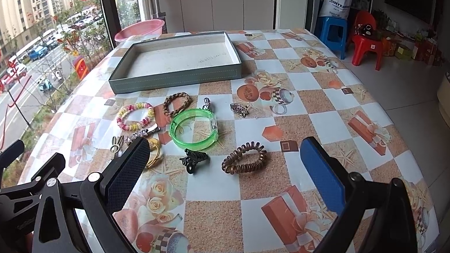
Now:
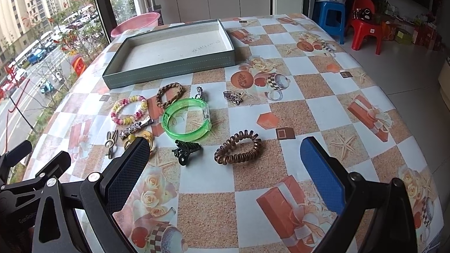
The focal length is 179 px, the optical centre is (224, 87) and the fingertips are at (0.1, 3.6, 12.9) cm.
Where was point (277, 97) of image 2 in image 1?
[282, 111]
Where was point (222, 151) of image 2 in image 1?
[229, 161]
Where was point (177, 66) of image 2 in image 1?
[184, 76]
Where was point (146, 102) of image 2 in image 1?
[152, 110]
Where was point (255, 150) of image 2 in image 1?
[261, 161]
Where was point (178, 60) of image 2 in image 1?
[185, 70]
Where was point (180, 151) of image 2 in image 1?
[188, 160]
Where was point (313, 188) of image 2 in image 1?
[314, 197]
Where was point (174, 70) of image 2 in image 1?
[181, 80]
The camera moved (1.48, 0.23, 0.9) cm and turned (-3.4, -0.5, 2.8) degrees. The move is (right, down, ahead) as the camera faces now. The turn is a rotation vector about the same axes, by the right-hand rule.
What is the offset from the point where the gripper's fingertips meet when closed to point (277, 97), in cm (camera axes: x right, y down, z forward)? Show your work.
In image 1: (282, 111)
Lens distortion: small
With the camera's turn undone = (282, 111) rotated by (3.4, 0.5, -2.8) degrees = (284, 97)
Parallax in x = 284 - 277 = 7 px, too small to triangulate
Depth ≈ 28.3 cm
Right of the camera ≈ 8.7 cm
Down from the camera ≈ 1.6 cm
From the fingertips = (right, down, depth) - fingertips = (8.7, 1.6, 28.3) - (0.1, 3.6, 12.9) = (8.6, -2.0, 15.4) cm
Between the fingers? no
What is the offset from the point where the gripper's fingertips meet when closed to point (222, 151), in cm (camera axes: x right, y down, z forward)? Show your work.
In image 1: (229, 161)
Lens distortion: small
With the camera's turn undone = (229, 161) rotated by (3.4, 0.5, -2.8) degrees = (234, 149)
Parallax in x = 234 - 222 = 12 px
Pixels from centre = 234 - 224 = 10 px
Depth = (focal length · move right - pixels from centre · move ahead) / parallax = (179 · 1.48 - 10 · 0.9) / 12 = (264.92 - 9) / 12 = 255.92 / 12 = 21.3 cm
Right of the camera ≈ -0.2 cm
Down from the camera ≈ 8.0 cm
From the fingertips = (right, down, depth) - fingertips = (-0.2, 8.0, 21.3) - (0.1, 3.6, 12.9) = (-0.3, 4.4, 8.4) cm
Between the fingers? no
